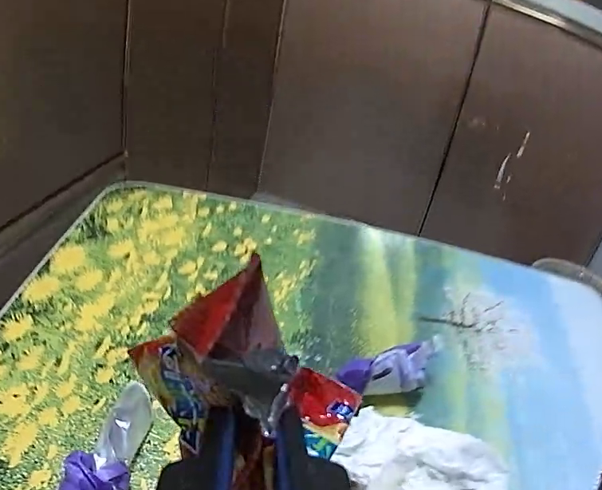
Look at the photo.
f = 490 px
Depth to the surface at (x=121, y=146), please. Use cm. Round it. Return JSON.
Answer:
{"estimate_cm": 65}
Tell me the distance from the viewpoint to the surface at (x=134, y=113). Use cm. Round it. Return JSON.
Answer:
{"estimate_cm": 65}
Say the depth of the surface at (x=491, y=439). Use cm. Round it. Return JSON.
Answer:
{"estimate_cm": 32}
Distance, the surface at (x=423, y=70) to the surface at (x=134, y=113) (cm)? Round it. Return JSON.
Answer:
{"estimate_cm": 68}
